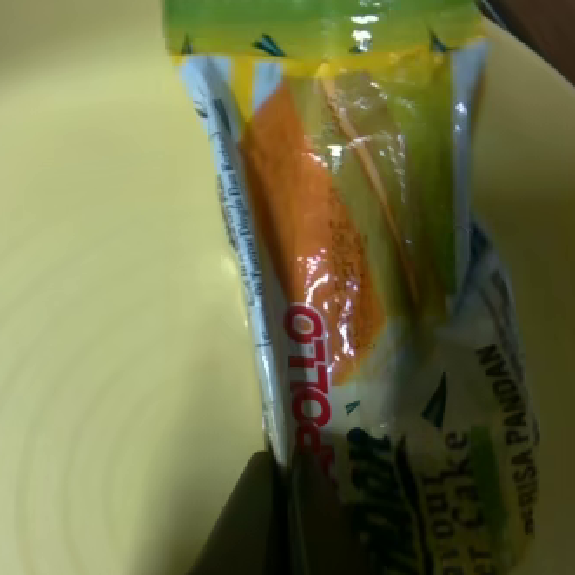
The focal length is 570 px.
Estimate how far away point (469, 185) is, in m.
0.107
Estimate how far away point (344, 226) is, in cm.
9.9
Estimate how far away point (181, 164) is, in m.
0.109
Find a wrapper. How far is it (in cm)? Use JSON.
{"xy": [332, 77], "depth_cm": 10.0}
